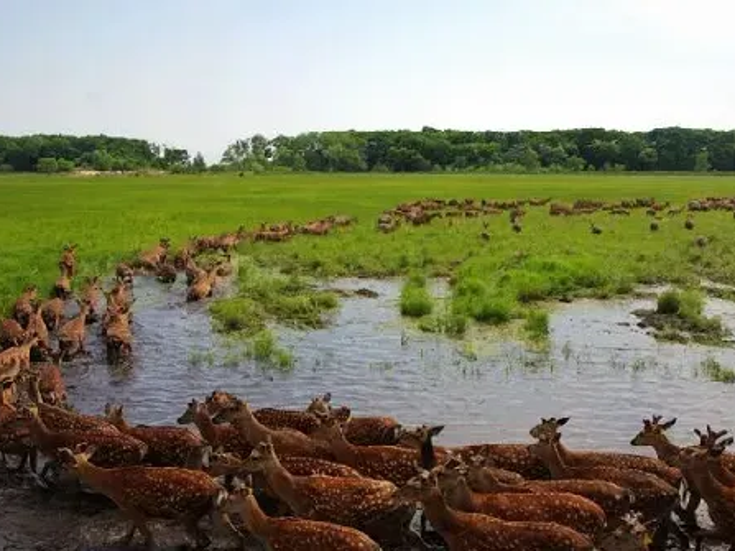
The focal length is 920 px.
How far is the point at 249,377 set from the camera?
17.5m

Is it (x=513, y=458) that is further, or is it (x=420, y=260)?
(x=420, y=260)

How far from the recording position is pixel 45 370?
606 inches

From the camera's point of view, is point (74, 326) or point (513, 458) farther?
point (74, 326)

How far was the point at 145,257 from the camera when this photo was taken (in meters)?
31.0

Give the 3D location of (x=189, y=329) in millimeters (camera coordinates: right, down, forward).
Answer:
(-4207, 1286, 21793)

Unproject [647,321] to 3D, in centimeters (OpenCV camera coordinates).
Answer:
(690, 114, 2253)

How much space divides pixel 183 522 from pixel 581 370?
10025mm

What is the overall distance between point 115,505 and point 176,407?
4.23m

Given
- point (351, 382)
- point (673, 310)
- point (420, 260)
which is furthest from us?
point (420, 260)

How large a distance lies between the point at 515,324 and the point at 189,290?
9253mm

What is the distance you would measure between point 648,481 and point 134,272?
75.6 ft

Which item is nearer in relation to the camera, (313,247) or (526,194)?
(313,247)

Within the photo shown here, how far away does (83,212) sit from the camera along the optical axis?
55.2m

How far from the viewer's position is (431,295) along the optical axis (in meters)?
26.6

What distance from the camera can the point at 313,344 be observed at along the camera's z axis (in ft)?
66.7

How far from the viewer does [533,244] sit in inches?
1485

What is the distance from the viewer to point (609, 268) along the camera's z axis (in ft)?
97.5

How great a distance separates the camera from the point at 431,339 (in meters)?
20.7

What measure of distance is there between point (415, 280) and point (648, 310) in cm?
756

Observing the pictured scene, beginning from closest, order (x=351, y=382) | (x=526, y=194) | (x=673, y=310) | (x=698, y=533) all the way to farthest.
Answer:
1. (x=698, y=533)
2. (x=351, y=382)
3. (x=673, y=310)
4. (x=526, y=194)

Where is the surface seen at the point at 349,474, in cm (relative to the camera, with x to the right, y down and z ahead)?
(-21, 232, 1068)

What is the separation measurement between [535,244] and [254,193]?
4429cm
